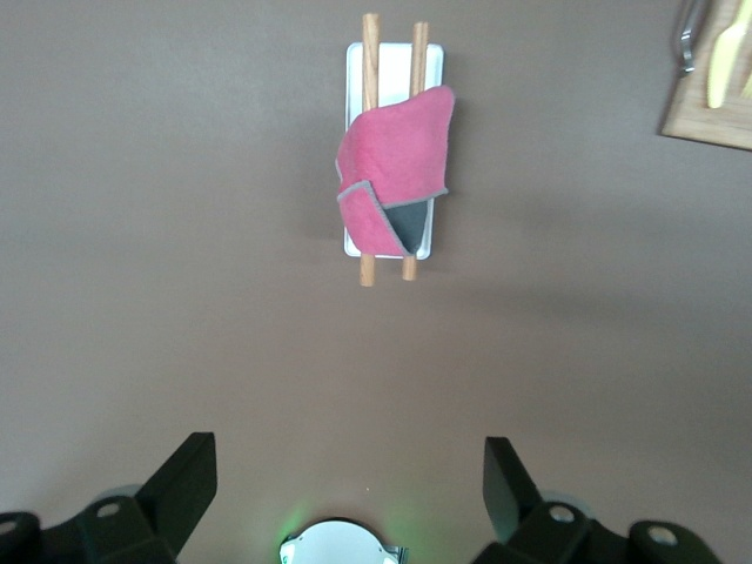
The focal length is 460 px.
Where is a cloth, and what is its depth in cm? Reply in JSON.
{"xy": [393, 147], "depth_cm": 41.3}
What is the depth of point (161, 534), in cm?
11.8
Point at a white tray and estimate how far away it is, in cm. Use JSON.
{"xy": [395, 55], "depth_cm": 50.1}
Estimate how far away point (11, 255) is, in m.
0.60
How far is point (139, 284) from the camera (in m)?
0.60
